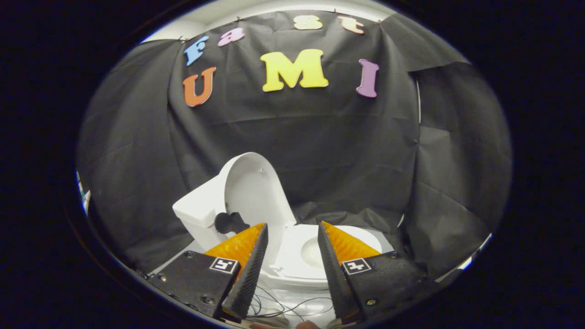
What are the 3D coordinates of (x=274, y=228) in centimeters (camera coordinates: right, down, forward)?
(-8.8, 28.6, 54.4)

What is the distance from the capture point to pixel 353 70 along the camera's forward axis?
66.4cm

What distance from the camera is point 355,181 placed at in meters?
1.06

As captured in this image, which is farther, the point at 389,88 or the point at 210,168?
the point at 210,168

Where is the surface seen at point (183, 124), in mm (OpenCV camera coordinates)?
(-911, -392, 876)

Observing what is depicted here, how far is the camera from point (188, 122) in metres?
0.89

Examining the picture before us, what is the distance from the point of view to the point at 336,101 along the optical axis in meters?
0.79

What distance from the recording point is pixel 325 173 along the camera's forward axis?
41.93 inches

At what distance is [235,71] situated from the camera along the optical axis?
736mm

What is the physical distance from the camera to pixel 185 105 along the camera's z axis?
839 mm

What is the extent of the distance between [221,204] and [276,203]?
390mm

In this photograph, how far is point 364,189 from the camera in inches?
41.79

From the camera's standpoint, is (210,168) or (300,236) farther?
(210,168)

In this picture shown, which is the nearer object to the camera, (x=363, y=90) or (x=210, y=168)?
(x=363, y=90)

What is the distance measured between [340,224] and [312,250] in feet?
2.34

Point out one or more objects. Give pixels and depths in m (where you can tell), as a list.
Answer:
- pale floor [292,315]
- toilet lid [256,192]: 0.483 m
- white tank [199,212]: 0.229 m
- white seat [297,260]

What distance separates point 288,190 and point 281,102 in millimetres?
754

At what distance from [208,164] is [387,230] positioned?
165.5 centimetres
